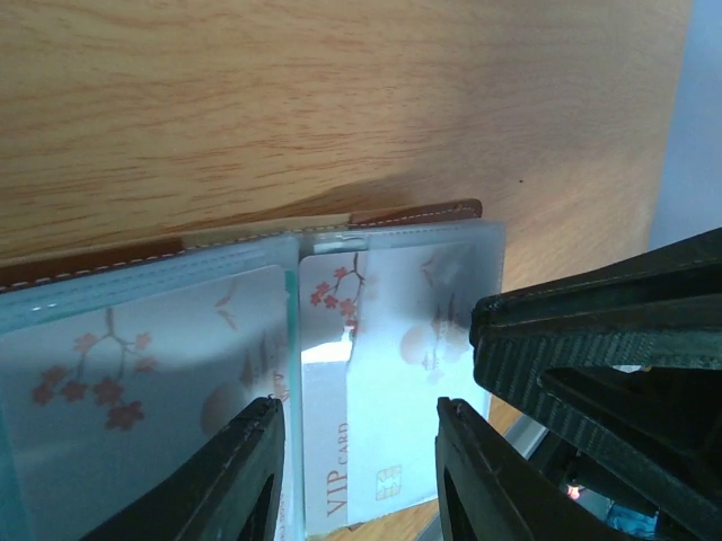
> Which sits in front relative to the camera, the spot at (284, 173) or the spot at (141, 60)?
The spot at (141, 60).
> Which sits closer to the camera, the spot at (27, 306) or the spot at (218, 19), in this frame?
The spot at (27, 306).
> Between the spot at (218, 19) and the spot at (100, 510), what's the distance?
94 millimeters.
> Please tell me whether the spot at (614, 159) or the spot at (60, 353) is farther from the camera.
The spot at (614, 159).
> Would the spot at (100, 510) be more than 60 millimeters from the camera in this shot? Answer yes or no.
Yes.
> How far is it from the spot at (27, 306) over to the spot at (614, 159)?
368 millimeters.
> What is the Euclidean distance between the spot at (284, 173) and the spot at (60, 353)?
60 millimeters.
